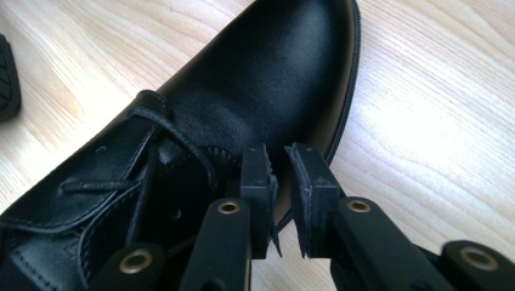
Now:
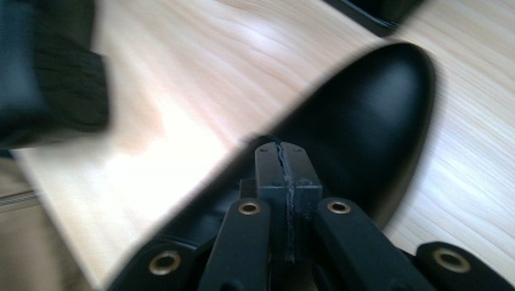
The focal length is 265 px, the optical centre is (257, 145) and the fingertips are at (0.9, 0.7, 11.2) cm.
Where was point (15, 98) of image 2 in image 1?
out of view
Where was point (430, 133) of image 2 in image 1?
[356, 75]
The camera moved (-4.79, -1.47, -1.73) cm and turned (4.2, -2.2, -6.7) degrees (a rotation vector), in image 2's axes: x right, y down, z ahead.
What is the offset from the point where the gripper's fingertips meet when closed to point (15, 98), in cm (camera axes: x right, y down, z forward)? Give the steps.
Same point in image 1: out of view, so can't triangulate
Estimated depth ≈ 18.2 cm
Right of the camera ≈ -16.8 cm
Down from the camera ≈ -3.2 cm
Offset = (right, down, depth) - fingertips = (-16.8, -3.2, 18.2) - (0.9, 0.7, 11.2) = (-17.7, -3.9, 7.0) cm
Between the fingers? no
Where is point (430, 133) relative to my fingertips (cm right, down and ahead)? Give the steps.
Same point in image 1: (356, 75)
Lens distortion: small
Without the rotation = (356, 75) rotated by (-4.2, 2.2, 6.7) degrees = (373, 107)
Parallax in x = 373 - 430 = -57 px
Pixels from centre = 373 - 257 = 116 px
Depth = (focal length × move right - pixels from centre × move ahead) / parallax = (265 × (-4.79) - 116 × (-1.73)) / (-57) = (-1269.35 - (-200.68)) / (-57) = -1068.67 / (-57) = 18.7 cm
Right of the camera = (x - centre x) × depth / focal length = (430 - 257) × 18.7 / 265 = 12.2 cm
Down from the camera = (y - centre y) × depth / focal length = (133 - 145) × 18.7 / 265 = -0.8 cm
Offset = (right, down, depth) - fingertips = (12.2, -0.8, 18.7) - (0.9, 0.7, 11.2) = (11.3, -1.5, 7.5) cm
Between the fingers? no
